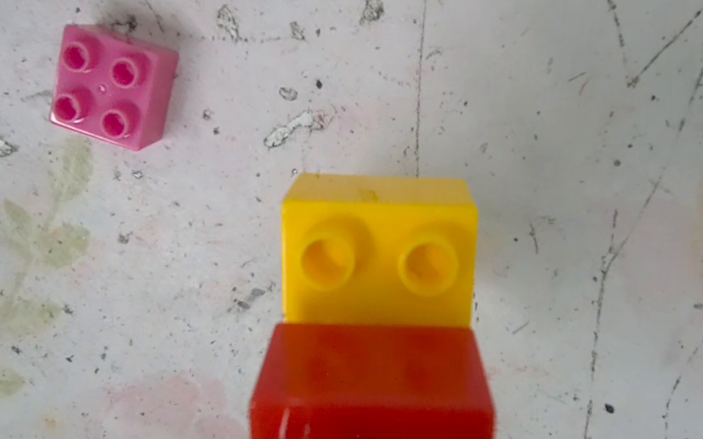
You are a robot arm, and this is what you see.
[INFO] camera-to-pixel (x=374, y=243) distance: 3 inches
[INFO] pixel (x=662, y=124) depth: 8 inches
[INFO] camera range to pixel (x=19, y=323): 9 inches
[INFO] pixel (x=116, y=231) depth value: 9 inches
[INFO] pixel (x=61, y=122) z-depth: 7 inches
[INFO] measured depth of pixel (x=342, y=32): 8 inches
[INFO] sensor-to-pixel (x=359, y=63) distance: 8 inches
